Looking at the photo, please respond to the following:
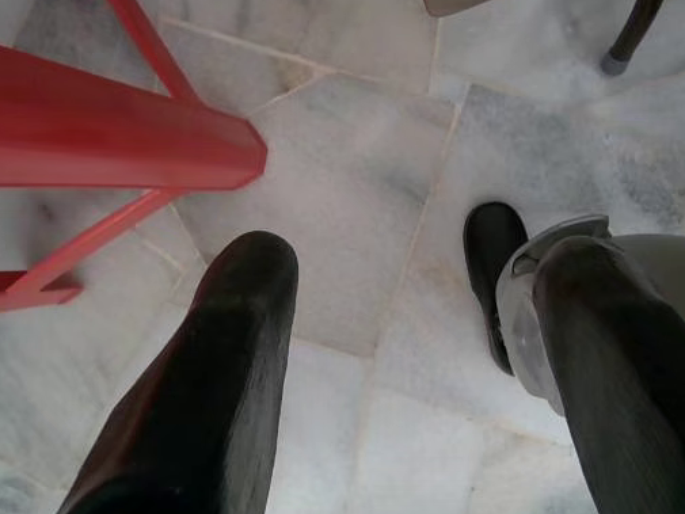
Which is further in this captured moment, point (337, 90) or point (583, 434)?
point (337, 90)

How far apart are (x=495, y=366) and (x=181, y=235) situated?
0.404m

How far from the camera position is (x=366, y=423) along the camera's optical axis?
2.198 feet

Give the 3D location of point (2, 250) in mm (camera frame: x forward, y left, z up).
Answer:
(714, 423, 9)

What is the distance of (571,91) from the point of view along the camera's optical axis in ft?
1.913

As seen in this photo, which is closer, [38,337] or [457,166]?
[457,166]

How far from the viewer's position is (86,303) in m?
0.708

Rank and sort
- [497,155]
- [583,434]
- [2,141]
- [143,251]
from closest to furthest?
[583,434] < [2,141] < [497,155] < [143,251]

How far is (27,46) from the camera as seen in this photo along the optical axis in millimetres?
676

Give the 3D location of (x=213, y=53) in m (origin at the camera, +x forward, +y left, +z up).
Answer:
(0.643, 0.148, 0.235)

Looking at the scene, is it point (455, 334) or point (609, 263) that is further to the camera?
point (455, 334)

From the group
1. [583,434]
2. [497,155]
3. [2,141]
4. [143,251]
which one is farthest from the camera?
[143,251]

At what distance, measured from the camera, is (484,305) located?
0.615 metres

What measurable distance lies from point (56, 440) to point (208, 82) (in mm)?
503

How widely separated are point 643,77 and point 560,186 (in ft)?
0.470

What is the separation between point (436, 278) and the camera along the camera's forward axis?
0.634 metres

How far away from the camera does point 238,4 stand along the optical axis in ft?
2.066

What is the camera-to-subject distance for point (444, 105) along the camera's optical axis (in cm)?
60.7

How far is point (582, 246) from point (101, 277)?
69.1cm

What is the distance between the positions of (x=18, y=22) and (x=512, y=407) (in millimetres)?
740

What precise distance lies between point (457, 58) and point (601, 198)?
0.222 metres

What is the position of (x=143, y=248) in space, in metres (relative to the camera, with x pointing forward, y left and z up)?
(0.685, 0.240, 0.010)

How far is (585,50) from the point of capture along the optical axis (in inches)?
22.61
